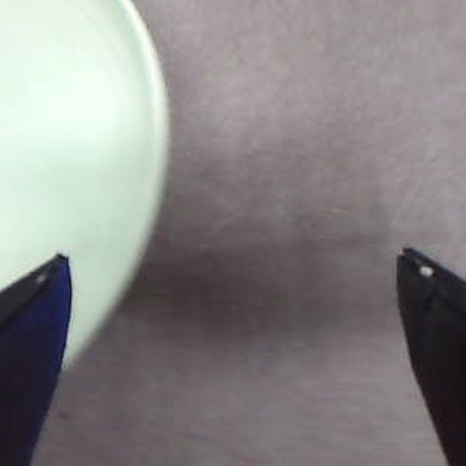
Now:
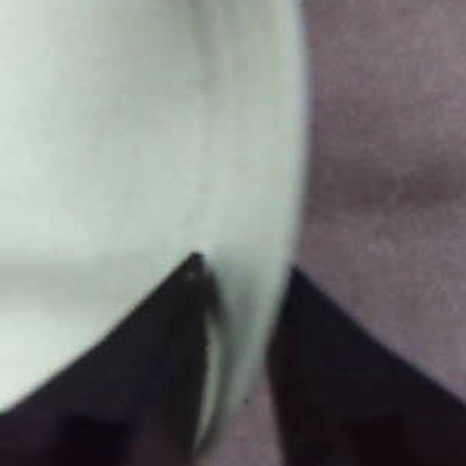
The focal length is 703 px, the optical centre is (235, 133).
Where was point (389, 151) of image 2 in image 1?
[217, 192]
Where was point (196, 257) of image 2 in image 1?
on the gripper
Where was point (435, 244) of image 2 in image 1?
[241, 268]
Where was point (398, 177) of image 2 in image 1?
[221, 213]
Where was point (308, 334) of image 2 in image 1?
on the gripper
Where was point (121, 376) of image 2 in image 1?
on the gripper
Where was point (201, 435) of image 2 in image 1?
on the gripper
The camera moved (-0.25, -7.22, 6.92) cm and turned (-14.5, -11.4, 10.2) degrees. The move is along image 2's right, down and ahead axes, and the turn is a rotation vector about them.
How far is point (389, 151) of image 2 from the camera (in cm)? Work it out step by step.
Same point in image 1: (217, 192)
Lens distortion: small
Corrected for the turn = (217, 192) rotated by (14.5, 11.4, -10.2) degrees = (354, 2)
Shift in y = 2 - 151 = -149 px
Pixels from centre = 2 - 133 = -131 px
Depth = (focal length · move down - pixels from centre · move ahead) / shift = (703 · (-7.22) - (-131) · 6.92) / (-149) = (-5075.66 - (-906.52)) / (-149) = -4169.14 / (-149) = 28.0 cm
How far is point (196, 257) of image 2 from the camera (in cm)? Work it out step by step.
Same point in image 1: it moves with the camera, so can't triangulate
Estimated depth ≈ 12.8 cm
